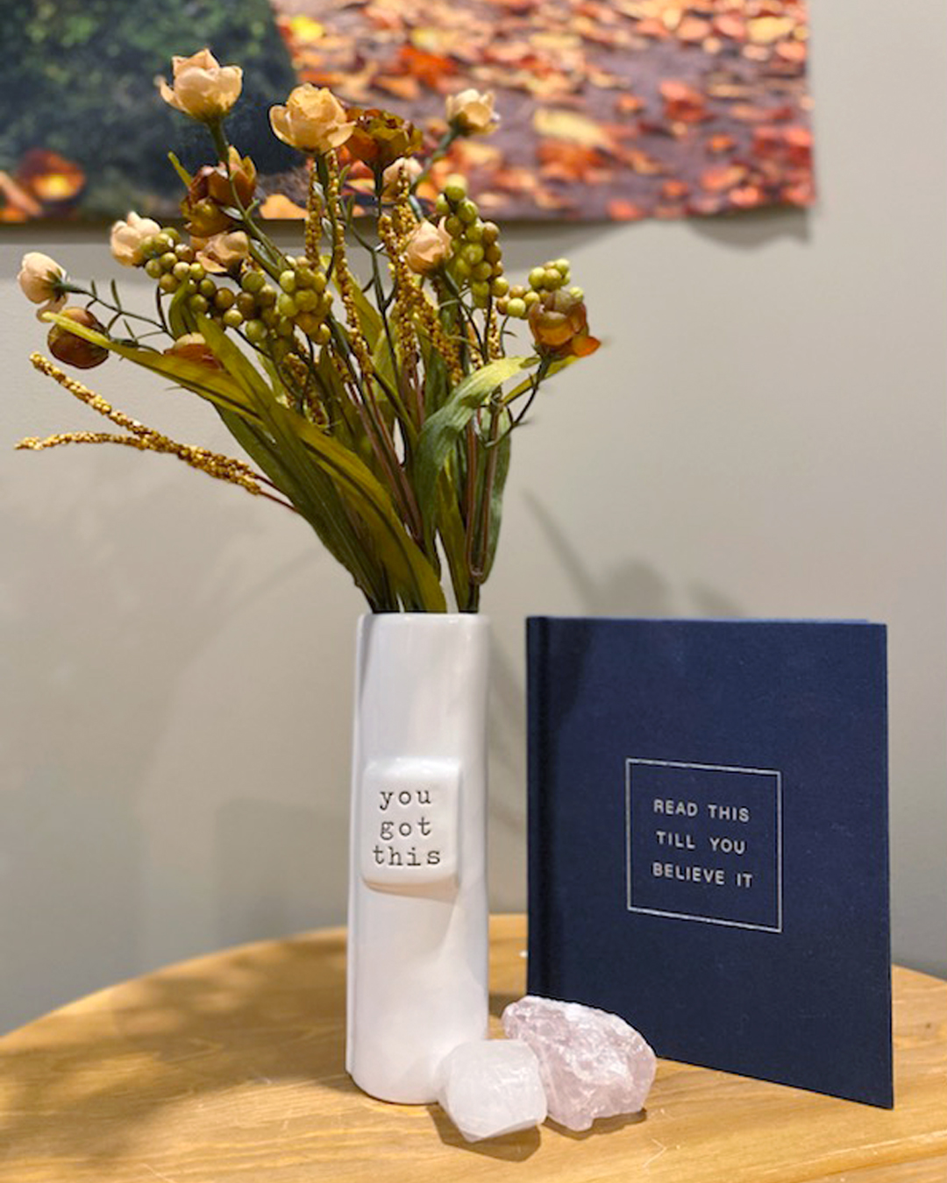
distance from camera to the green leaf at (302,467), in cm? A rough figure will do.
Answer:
Approx. 61 centimetres
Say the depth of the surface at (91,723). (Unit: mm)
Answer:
Approx. 830 millimetres
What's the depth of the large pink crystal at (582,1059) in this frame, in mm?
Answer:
Approx. 589 millimetres
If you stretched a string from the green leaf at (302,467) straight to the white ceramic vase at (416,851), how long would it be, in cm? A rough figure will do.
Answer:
Approx. 15 centimetres
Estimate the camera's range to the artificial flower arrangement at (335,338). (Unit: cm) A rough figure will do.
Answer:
Approx. 60 centimetres
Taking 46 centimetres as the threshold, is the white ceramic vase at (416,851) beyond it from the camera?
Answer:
Yes
